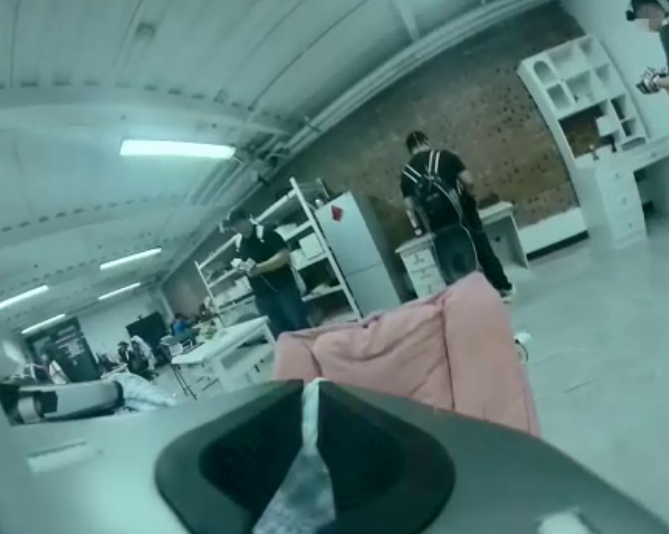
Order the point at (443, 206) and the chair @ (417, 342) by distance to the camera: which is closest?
chair @ (417, 342)
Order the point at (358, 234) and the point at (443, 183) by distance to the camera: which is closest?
point at (443, 183)
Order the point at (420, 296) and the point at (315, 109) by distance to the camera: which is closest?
point at (420, 296)
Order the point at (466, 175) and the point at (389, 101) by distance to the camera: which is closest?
point at (466, 175)
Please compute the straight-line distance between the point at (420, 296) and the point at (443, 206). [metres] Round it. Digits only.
1.1
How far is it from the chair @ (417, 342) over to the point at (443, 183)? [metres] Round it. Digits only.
1.5
